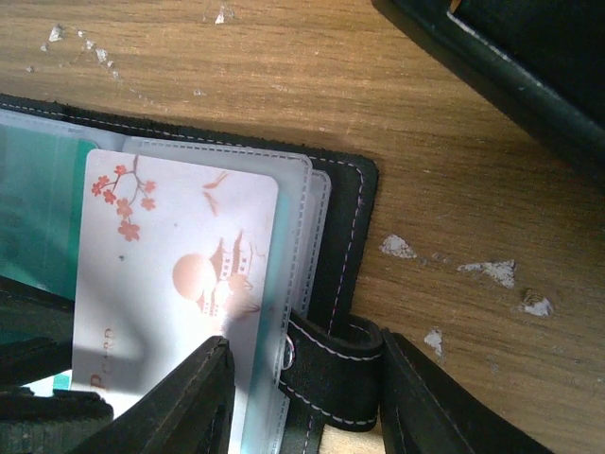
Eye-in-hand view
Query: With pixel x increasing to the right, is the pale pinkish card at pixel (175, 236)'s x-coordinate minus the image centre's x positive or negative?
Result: negative
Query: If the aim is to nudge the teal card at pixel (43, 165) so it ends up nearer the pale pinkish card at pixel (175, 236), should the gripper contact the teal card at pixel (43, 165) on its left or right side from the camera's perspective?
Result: left
